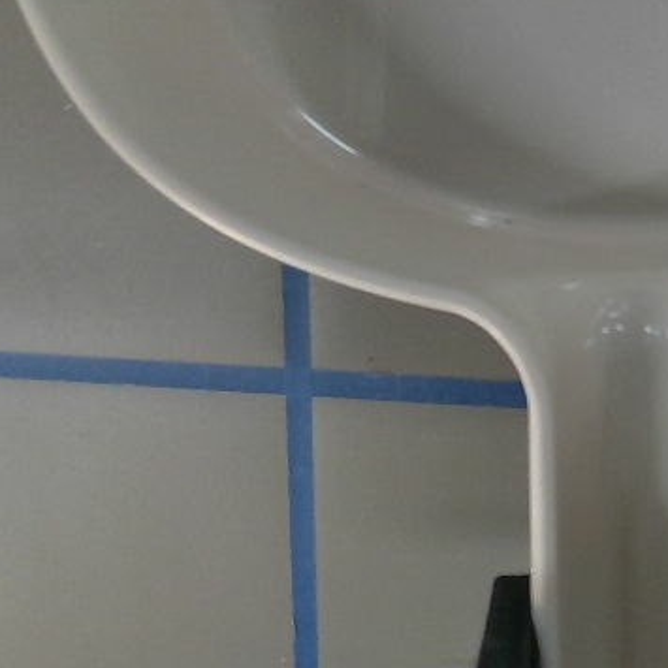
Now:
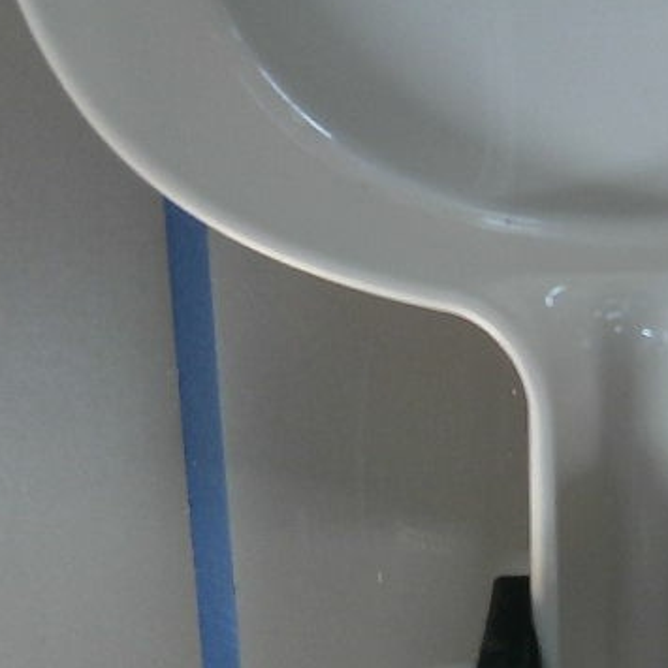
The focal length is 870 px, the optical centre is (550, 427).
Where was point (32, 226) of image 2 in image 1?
out of view
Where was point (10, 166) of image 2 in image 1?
out of view
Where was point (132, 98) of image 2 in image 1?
out of view
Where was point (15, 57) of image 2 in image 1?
out of view
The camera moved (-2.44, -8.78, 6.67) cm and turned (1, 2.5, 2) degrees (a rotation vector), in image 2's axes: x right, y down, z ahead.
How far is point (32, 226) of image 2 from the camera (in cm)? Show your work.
Match in image 1: out of view, so can't triangulate
Estimated depth ≈ 20.5 cm
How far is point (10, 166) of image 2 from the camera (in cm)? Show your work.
Match in image 1: out of view, so can't triangulate
Estimated depth ≈ 20.4 cm
